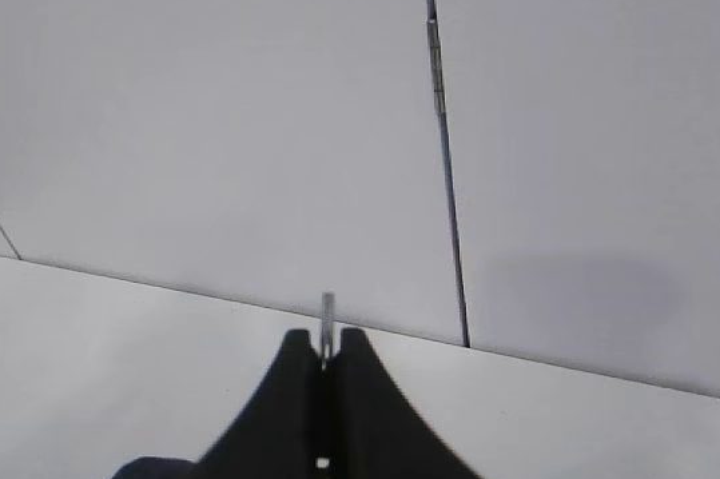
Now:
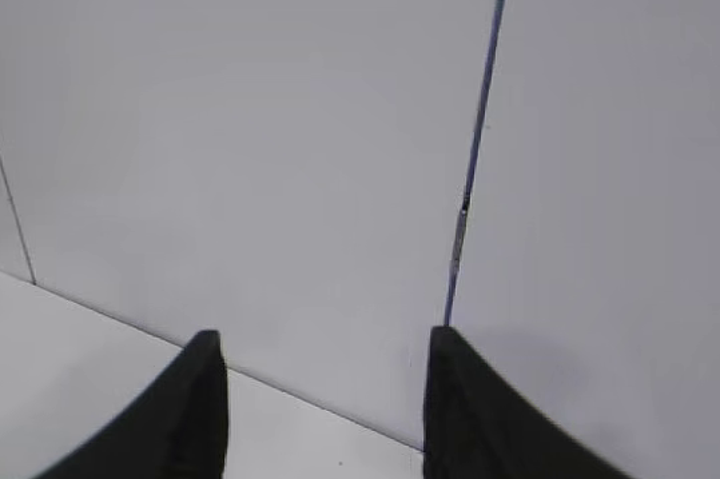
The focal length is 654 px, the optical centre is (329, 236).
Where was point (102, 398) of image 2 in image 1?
[98, 357]
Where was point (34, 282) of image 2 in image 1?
[19, 257]
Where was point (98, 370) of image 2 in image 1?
[91, 330]
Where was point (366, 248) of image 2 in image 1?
[332, 109]
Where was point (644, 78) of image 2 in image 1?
out of view
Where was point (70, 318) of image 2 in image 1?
[57, 284]
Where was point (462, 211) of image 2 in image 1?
[430, 20]
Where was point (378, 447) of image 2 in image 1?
[407, 348]
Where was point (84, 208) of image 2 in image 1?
[32, 156]
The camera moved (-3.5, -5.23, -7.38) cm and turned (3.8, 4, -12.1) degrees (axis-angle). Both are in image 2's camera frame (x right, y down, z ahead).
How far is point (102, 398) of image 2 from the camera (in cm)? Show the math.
Same point in image 1: (98, 357)
Lens distortion: small
With the camera's turn undone = (98, 357) rotated by (-3.8, -4, 12.1) degrees = (16, 348)
Shift in x = 16 - 102 = -86 px
Pixels from centre = 16 - 329 = -313 px
Depth = (focal length * move right - pixels from centre * move ahead) / shift = (654 * (-3.5) - (-313) * (-7.38)) / (-86) = (-2289 - 2309.94) / (-86) = -4598.94 / (-86) = 53.5 cm
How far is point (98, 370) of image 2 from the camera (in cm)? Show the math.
Same point in image 1: (91, 330)
Lens distortion: small
With the camera's turn undone = (91, 330) rotated by (-3.8, -4, 12.1) degrees = (16, 319)
Shift in x = 16 - 98 = -82 px
Pixels from centre = 16 - 329 = -313 px
Depth = (focal length * move right - pixels from centre * move ahead) / shift = (654 * (-3.5) - (-313) * (-7.38)) / (-82) = (-2289 - 2309.94) / (-82) = -4598.94 / (-82) = 56.1 cm
